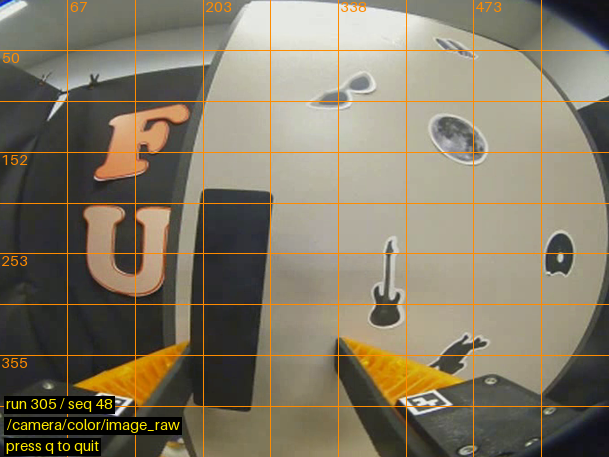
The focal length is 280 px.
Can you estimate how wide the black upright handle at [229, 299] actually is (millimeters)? Maybe 33 mm.
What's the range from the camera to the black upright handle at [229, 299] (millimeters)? Somewhere near 124 mm.
